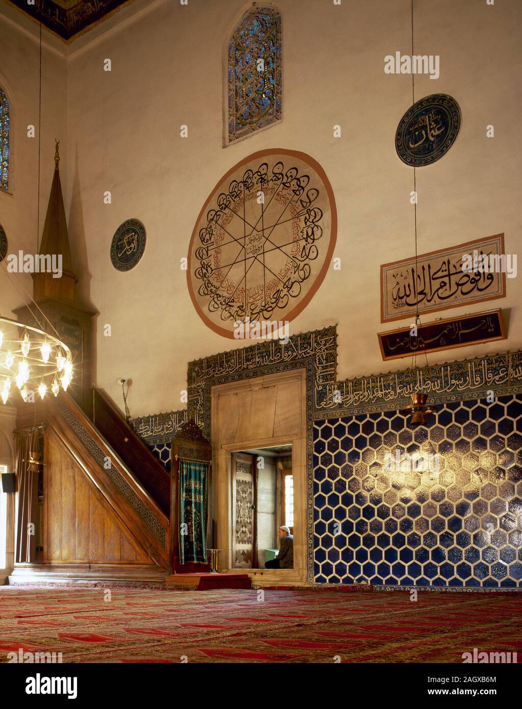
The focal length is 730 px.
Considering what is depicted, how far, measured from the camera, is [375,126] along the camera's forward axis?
265 inches

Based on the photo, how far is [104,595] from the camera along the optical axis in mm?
5219

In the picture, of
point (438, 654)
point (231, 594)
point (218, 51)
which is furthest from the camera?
point (218, 51)

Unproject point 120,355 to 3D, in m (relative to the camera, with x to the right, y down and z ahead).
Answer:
(-1.68, 0.01, 8.69)

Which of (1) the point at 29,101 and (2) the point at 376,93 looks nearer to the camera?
(2) the point at 376,93

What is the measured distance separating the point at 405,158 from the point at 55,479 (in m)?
4.95

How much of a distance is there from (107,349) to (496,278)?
16.1 ft

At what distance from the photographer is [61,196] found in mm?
9594

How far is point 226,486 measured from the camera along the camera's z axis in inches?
287

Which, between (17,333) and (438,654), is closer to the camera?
(438,654)

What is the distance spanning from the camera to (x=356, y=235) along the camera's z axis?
6.67 meters

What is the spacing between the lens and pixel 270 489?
317 inches

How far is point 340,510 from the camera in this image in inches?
246

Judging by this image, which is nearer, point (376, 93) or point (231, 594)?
point (231, 594)

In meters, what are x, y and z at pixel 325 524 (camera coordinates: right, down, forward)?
(0.56, 1.48, 6.36)

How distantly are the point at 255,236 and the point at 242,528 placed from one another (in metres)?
2.99

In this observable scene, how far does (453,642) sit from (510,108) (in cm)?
475

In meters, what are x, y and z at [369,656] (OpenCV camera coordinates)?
(0.30, 0.83, 2.01)

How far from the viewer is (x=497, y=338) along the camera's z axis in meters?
5.54

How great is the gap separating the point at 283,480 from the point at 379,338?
2.89 meters

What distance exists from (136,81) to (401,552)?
6725 mm

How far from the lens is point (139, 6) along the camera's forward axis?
9414mm

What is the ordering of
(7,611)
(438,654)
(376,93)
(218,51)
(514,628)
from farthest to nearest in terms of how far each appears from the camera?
(218,51) > (376,93) > (7,611) > (514,628) > (438,654)
